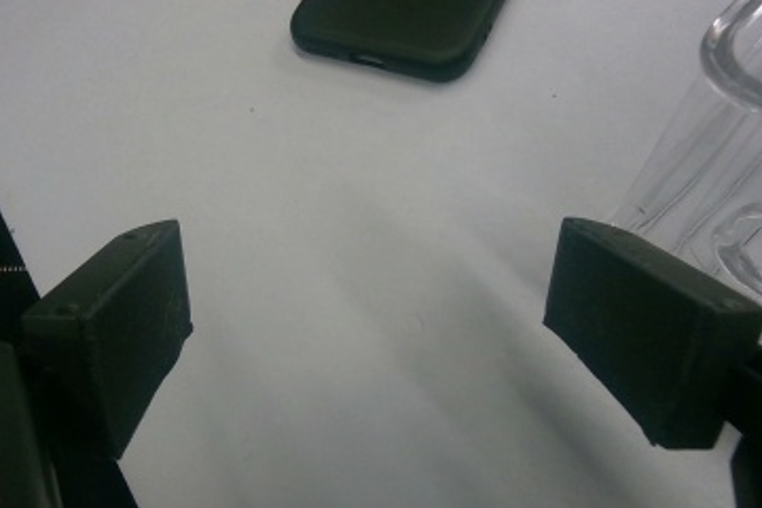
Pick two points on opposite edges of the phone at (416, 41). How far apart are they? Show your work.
True size ≈ 7.3 cm
Opposite edges: (295, 41), (483, 41)
Size in the image = 483 - 295 = 188 px
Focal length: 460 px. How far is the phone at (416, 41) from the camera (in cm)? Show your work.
Distance = focal length * true size / size in the image = 460 * 7.3 / 188 = 17.9 cm
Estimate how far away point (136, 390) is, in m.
0.077
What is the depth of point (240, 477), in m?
0.135
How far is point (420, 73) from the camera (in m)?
0.166
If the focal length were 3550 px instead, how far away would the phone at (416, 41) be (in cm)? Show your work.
Distance = focal length * true size / size in the image = 3550 * 7.3 / 188 = 137.8 cm
